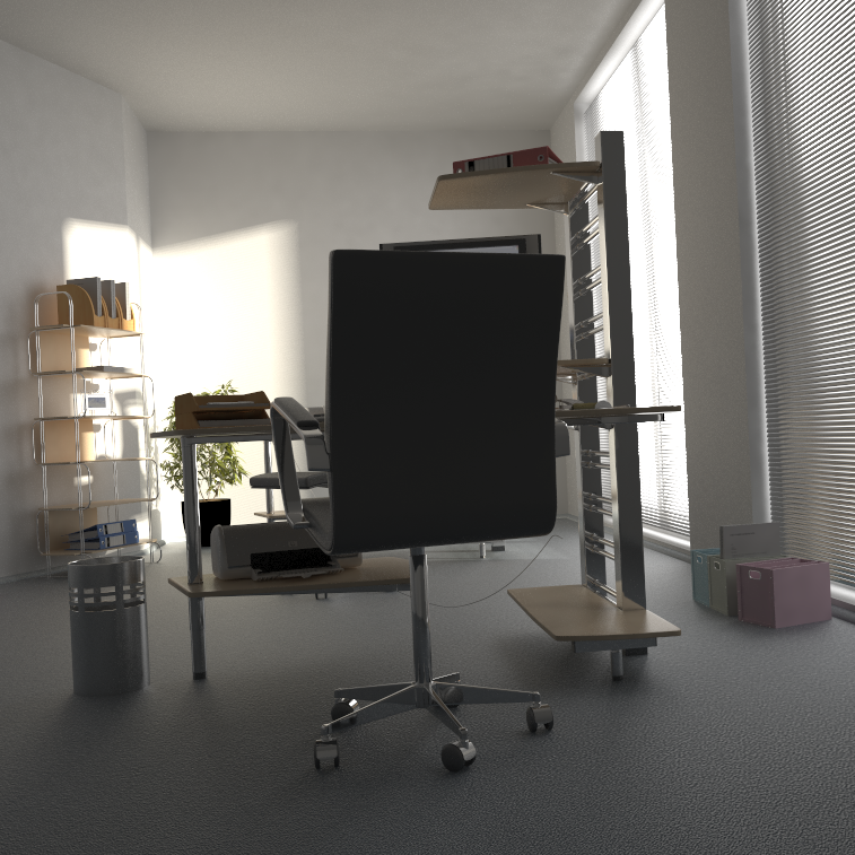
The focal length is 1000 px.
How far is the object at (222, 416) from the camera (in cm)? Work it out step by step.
Endpoints: (174, 414), (267, 414)
Actual size ≈ 28.9 cm
Apparent size = 267 − 174 = 93 px
Depth = focal length × actual size / apparent size = 1000 × 28.9 / 93 = 310.8 cm
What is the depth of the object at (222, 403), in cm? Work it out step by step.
Endpoints: (175, 404), (269, 400)
Actual size ≈ 29.3 cm
Apparent size = √((269 − 175)² + (404 − 400)²) = 94 px
Depth = focal length × actual size / apparent size = 1000 × 29.3 / 94 = 311.7 cm
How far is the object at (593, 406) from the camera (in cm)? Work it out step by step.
Endpoints: (570, 406), (612, 404)
Actual size ≈ 11.8 cm
Apparent size = √((612 − 570)² + (406 − 404)²) = 42 px
Depth = focal length × actual size / apparent size = 1000 × 11.8 / 42 = 281.0 cm
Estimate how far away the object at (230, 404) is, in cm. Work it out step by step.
Endpoints: (206, 405), (254, 403)
Actual size ≈ 14.4 cm
Apparent size = √((254 − 206)² + (405 − 403)²) = 48 px
Depth = focal length × actual size / apparent size = 1000 × 14.4 / 48 = 300.0 cm
